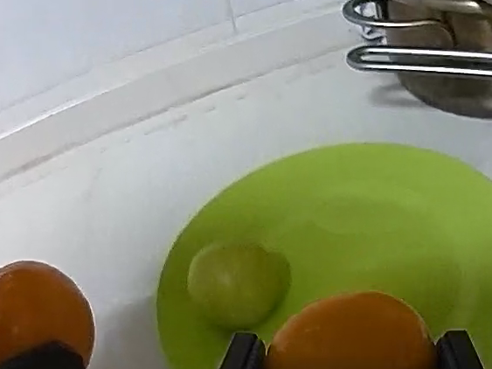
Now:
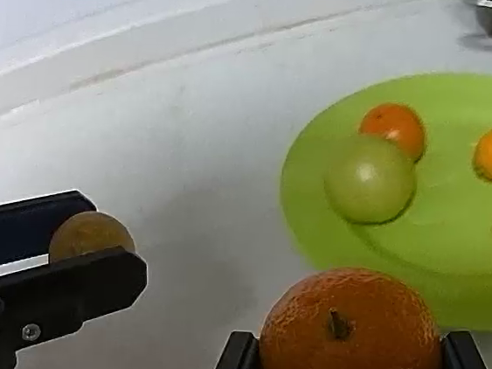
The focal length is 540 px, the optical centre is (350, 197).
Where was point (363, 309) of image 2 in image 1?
moved
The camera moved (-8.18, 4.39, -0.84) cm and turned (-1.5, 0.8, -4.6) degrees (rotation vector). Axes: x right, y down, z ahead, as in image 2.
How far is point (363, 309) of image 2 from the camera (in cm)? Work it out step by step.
In image 1: it moved, so can't triangulate
Depth ≈ 10.3 cm
